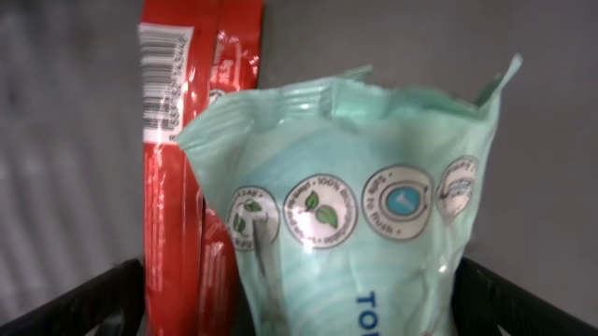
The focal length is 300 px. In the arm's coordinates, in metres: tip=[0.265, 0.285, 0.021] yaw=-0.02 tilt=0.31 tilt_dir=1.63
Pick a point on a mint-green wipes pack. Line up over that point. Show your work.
Mint-green wipes pack: pixel (337, 161)
Going straight down, the gripper lands at: (297, 260)
Error right in the picture ≈ 0.010 m
Error up in the picture ≈ 0.038 m
Picture right, in the arm's axes = (cos(yaw), sin(yaw)) = (cos(-0.02), sin(-0.02)) = (1.000, -0.020)
Picture up, in the arm's axes = (-sin(yaw), cos(yaw)) = (0.020, 1.000)
Move = error right × picture right + error up × picture up = 0.010 × (1.000, -0.020) + 0.038 × (0.020, 1.000) = (0.011, 0.038) m
Target = tip + move = (0.265, 0.285) + (0.011, 0.038) = (0.276, 0.323) m
Distance to move = √(0.011² + 0.038²) = 0.040 m
Lined up before moving (within 0.02 m)? 0.040 ≥ 0.02, so no
